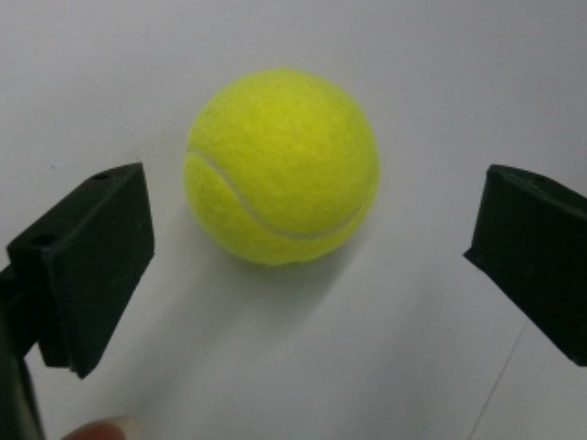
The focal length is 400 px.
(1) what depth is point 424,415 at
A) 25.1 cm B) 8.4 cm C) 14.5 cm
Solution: C) 14.5 cm
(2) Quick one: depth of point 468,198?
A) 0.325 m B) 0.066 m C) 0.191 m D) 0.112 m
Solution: C) 0.191 m
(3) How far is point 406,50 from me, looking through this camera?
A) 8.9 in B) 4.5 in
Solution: A) 8.9 in
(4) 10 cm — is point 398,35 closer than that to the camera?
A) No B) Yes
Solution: A) No
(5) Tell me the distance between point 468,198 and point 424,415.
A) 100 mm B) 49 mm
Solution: A) 100 mm
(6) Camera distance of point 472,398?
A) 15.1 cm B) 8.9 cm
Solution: A) 15.1 cm
